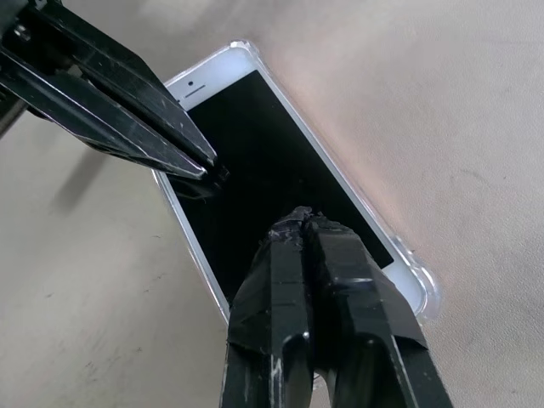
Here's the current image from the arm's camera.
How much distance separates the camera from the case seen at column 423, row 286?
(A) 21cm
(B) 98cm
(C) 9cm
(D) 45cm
(C)
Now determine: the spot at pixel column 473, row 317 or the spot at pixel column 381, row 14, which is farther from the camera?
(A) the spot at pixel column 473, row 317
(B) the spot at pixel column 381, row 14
(B)
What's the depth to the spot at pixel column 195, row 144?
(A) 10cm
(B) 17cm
(A)
